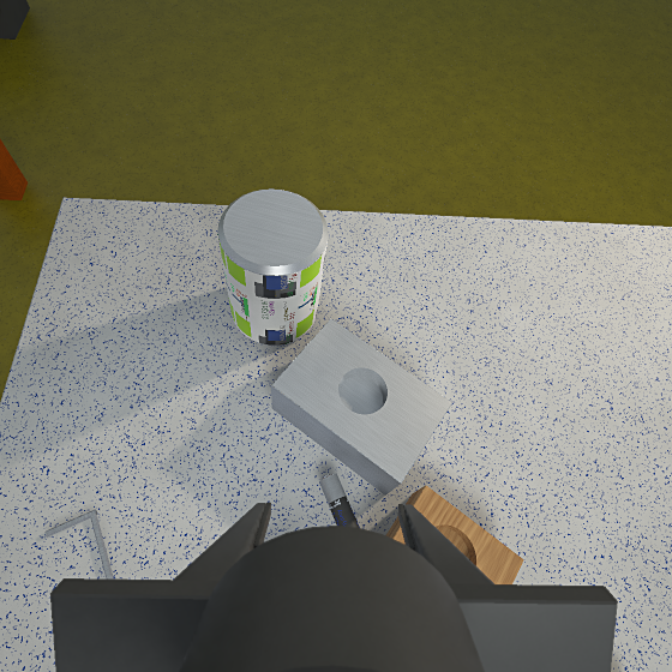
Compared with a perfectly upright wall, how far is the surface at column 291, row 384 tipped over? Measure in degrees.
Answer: 90
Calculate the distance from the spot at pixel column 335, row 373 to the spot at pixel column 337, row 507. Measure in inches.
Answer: 3.6
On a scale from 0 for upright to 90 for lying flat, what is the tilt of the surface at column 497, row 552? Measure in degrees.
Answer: 90
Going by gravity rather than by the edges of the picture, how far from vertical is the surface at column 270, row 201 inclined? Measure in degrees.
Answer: 90
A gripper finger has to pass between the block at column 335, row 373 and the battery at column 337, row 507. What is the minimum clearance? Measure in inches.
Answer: 0.4
